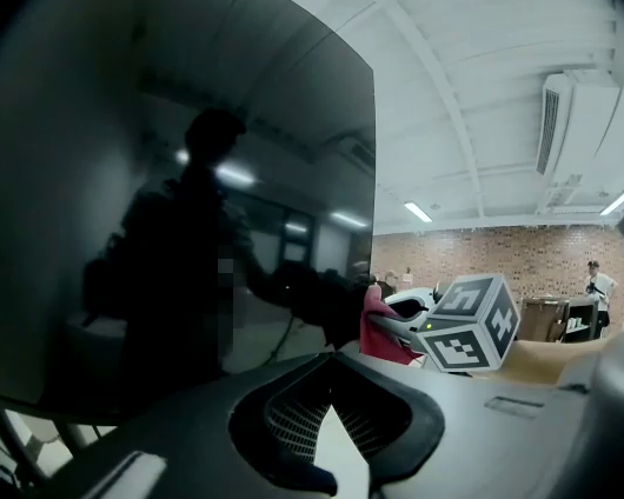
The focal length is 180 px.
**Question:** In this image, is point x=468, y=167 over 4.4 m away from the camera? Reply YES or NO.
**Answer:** NO

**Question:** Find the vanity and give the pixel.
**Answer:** No vanity in view, so I can't say.

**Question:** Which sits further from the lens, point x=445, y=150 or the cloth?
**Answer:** My answer is point x=445, y=150.

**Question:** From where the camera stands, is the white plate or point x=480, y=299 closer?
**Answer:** I don't see any white plate in this image.

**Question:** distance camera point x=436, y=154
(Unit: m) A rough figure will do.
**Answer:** It's about 1.9 m away.

